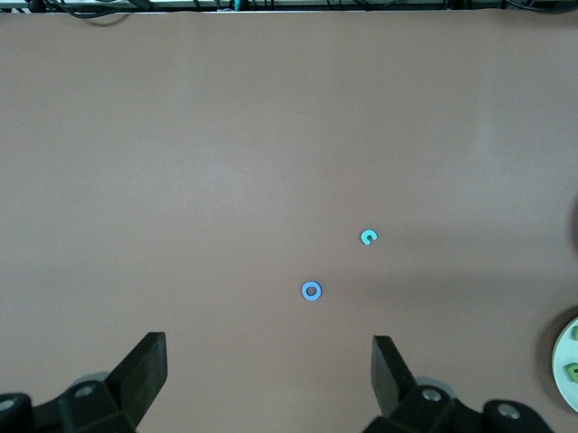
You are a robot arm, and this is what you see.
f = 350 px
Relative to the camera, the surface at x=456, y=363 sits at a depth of 60.1 centimeters.
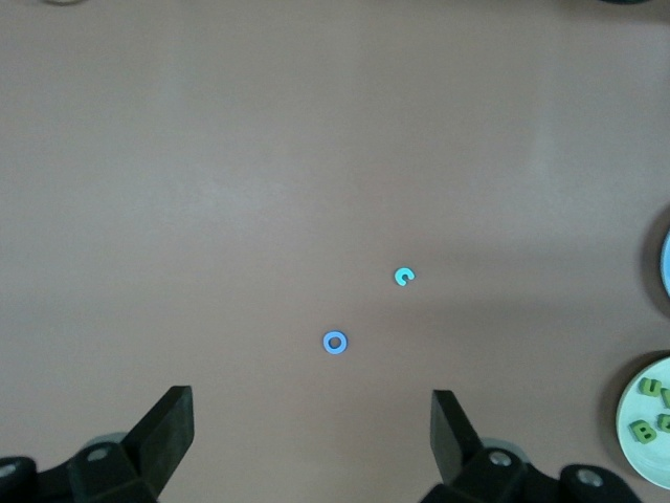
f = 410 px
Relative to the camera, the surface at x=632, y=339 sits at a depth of 57.6 centimeters.
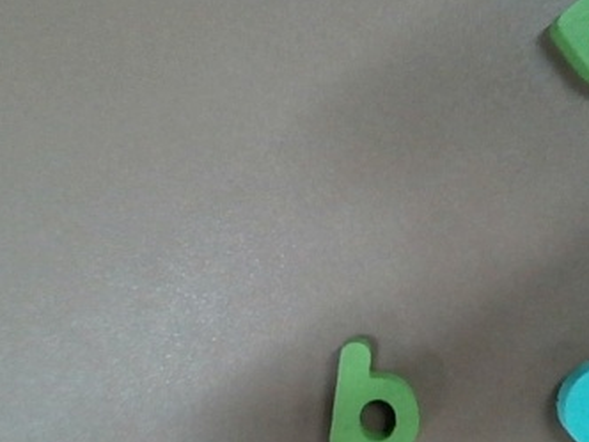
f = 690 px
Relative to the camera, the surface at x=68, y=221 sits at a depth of 20.5 centimeters.
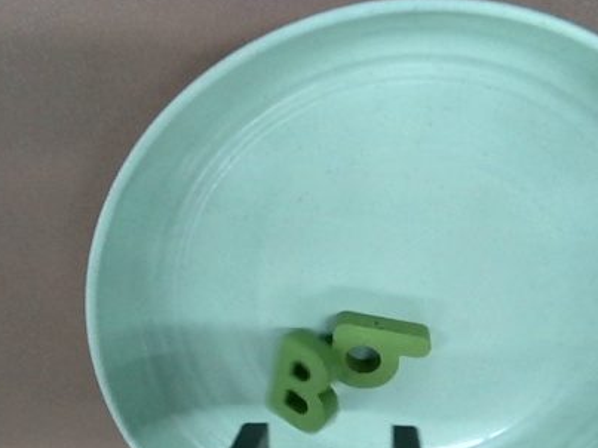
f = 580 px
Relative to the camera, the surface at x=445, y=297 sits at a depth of 18.2 centimeters.
